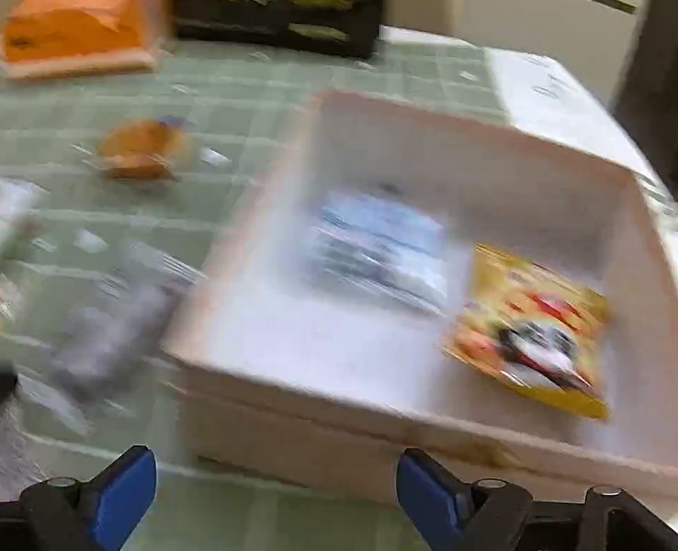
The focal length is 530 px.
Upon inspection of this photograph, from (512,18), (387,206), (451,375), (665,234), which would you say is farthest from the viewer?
(512,18)

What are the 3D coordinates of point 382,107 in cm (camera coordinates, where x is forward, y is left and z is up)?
(27.9, -2.5, 9.2)

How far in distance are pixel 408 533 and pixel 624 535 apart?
122mm

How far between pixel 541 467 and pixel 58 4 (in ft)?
1.643

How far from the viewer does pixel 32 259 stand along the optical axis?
0.259 m

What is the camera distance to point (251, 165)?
33.2 cm

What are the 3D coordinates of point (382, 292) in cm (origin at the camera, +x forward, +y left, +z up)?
(26.2, -2.2, -0.8)

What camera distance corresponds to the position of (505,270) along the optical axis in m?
0.254

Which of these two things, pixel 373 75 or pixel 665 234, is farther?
pixel 373 75

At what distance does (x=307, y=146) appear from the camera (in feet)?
0.902

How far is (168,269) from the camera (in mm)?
263

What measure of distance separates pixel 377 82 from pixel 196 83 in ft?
0.501

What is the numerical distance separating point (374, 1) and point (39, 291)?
1.232 feet

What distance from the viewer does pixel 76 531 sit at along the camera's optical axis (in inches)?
2.56

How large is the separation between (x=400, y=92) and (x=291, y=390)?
1.120 ft

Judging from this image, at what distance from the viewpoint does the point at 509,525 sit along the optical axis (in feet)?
0.249

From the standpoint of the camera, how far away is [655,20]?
221.1 centimetres

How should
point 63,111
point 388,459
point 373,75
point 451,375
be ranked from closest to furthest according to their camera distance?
point 388,459
point 451,375
point 63,111
point 373,75

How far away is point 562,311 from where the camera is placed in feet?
0.768

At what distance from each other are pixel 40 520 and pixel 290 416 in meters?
0.098

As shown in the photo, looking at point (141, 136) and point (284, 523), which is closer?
point (284, 523)

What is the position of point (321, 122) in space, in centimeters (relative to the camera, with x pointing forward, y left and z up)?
(28.6, 0.8, 8.6)

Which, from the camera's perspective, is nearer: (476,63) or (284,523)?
(284,523)
